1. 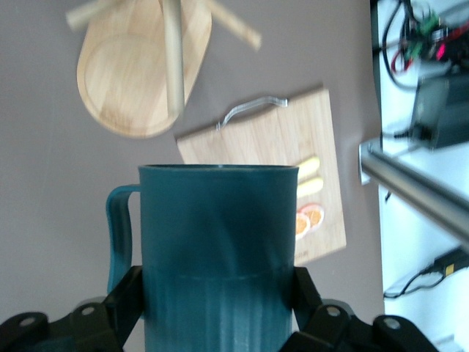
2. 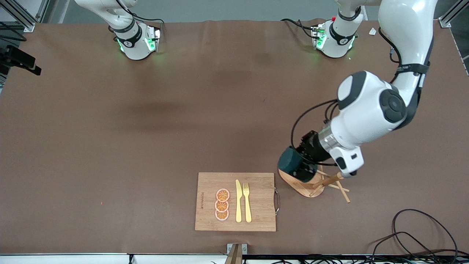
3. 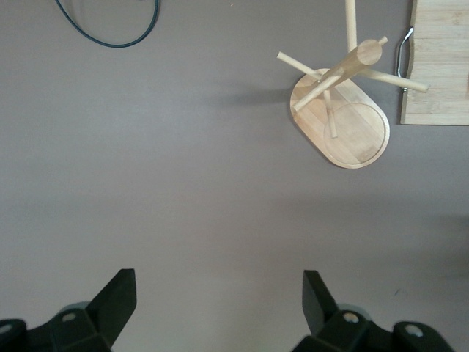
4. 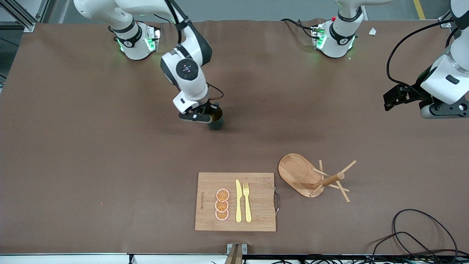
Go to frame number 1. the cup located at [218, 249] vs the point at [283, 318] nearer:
The cup located at [218, 249].
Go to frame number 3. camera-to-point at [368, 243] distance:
59.9 centimeters.
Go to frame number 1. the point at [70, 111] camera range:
37.1 centimeters.
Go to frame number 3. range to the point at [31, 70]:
58.7 centimeters.
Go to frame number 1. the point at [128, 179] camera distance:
43.2 centimeters.
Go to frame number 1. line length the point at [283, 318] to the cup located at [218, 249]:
5.0 centimeters.
